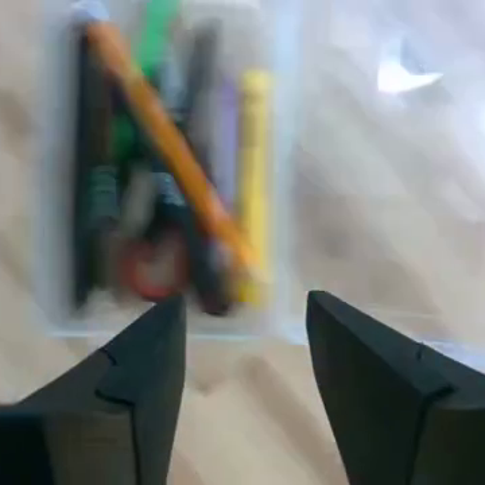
Seen from the wrist camera, the orange pencil located at (x=104, y=34) is offset from the fingertips by 7.9 cm to the left.
Counting only the direction the gripper points, the orange pencil located at (x=104, y=34) is ahead of the jaw tips by 20.0 cm.
